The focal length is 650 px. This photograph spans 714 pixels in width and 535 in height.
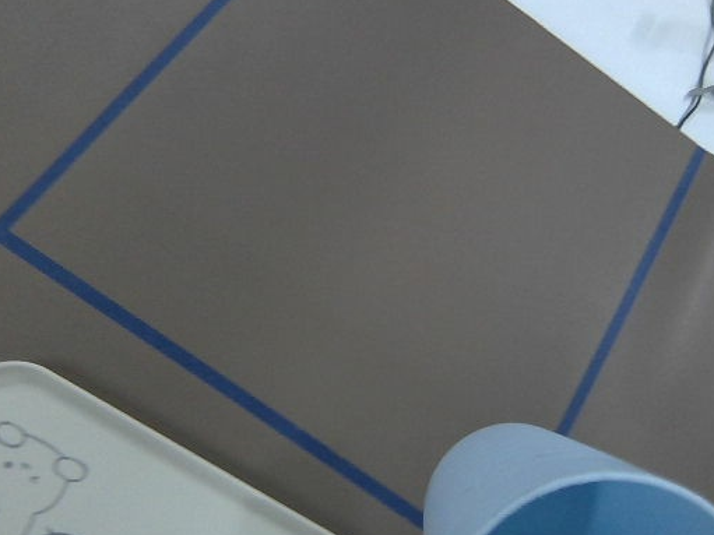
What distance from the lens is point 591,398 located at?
48.6cm

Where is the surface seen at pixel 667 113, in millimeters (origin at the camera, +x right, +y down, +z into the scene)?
(345, -171, 708)

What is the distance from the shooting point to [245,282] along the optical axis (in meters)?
0.45

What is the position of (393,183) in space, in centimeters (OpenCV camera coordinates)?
(2.8, -6.4, 49.5)

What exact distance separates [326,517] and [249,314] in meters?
0.14

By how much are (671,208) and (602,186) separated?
0.07 meters

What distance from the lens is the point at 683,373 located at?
20.03 inches

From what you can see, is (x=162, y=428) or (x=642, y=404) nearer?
(x=162, y=428)

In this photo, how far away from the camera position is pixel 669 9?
2.447 ft

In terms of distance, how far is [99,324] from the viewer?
0.42 meters

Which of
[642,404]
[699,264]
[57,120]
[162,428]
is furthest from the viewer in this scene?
[699,264]

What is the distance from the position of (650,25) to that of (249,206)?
54.7 cm

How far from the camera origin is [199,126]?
0.47 m

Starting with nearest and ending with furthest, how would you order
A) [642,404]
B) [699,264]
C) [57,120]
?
[57,120]
[642,404]
[699,264]

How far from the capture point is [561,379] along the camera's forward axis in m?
0.48

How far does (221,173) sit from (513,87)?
0.26 m

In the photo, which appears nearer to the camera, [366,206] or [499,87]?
[366,206]

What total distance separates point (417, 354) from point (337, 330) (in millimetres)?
60

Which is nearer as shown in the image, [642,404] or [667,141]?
[642,404]

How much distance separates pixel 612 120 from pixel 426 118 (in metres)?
0.17

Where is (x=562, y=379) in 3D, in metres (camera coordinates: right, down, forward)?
(0.155, 0.085, 0.485)

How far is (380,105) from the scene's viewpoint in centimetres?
51.0

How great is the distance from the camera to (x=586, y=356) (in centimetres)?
49.4
